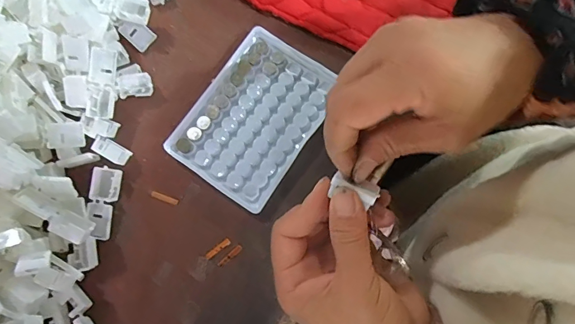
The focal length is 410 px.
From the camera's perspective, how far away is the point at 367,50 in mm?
208

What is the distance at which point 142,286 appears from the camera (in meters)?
0.311

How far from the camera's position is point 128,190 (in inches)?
12.86

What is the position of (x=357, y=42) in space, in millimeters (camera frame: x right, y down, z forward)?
(59, -100, 346)

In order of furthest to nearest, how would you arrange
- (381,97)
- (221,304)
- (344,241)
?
1. (221,304)
2. (344,241)
3. (381,97)

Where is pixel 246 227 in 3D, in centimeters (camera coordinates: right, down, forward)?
(-3.2, 5.1, 31.9)

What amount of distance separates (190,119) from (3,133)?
4.99 inches

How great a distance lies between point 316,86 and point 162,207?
0.158m

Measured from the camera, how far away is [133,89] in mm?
340

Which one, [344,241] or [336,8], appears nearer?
[344,241]

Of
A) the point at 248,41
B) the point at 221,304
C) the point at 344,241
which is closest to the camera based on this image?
the point at 344,241

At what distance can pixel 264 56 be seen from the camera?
34.6 centimetres

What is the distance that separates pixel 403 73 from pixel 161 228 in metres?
0.221

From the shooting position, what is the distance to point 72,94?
32.2cm

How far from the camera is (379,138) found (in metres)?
0.225

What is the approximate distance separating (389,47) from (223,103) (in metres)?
0.173

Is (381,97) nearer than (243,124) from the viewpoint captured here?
Yes

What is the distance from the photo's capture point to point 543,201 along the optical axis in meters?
0.219

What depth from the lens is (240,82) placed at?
33.9 centimetres

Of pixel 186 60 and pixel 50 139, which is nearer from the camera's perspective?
pixel 50 139

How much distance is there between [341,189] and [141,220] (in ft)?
0.579

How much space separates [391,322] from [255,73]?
21.8cm

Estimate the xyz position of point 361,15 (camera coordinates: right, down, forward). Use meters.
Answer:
(0.063, -0.125, 0.350)
